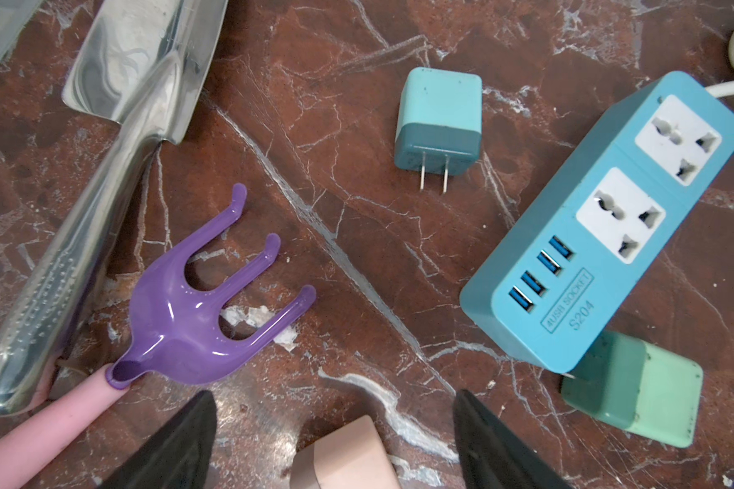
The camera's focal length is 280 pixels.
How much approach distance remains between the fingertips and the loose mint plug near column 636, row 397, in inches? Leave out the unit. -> 1.0
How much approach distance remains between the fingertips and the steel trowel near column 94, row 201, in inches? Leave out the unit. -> 3.1
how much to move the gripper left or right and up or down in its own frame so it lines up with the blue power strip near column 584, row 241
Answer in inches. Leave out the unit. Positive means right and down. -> 4.8, -1.2
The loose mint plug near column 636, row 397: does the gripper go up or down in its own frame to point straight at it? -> down
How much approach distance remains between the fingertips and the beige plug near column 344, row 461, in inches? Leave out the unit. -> 0.5
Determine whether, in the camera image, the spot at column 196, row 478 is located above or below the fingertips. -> below
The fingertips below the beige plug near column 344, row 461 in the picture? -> no
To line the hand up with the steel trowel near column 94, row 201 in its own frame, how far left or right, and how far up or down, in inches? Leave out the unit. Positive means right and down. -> -4.7, -1.7
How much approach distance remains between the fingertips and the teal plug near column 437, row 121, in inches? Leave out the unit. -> 3.7
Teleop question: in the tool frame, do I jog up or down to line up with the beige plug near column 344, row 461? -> down
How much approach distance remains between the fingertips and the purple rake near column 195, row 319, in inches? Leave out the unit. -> 2.3
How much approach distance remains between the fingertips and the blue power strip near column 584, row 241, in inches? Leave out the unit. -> 2.3
